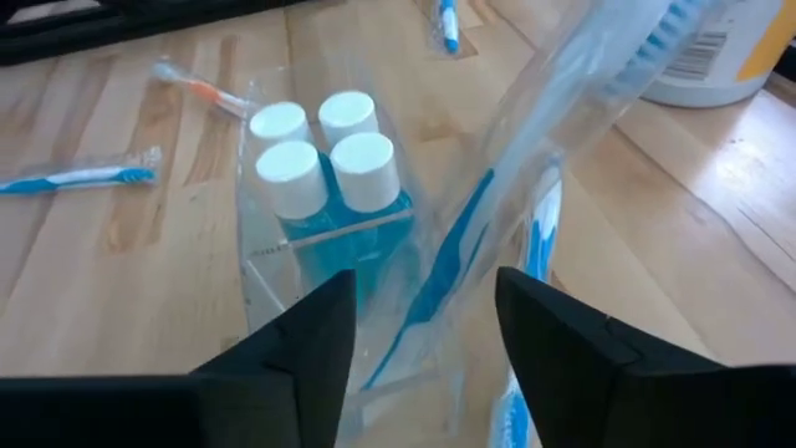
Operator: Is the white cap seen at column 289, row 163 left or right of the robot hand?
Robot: Left, I think.
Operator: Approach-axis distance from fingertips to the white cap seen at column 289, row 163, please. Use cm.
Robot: 4.4 cm more.
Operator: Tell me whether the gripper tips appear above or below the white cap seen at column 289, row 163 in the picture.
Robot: In the picture, the gripper tips are below the white cap seen at column 289, row 163.
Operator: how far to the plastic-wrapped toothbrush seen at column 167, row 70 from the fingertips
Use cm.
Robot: roughly 40.3 cm
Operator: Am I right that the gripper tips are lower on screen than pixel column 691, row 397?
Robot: No.
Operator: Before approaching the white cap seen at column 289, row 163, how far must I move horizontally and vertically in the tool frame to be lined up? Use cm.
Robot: The gripper should go 4.8 cm to the left and 2.4 cm up.
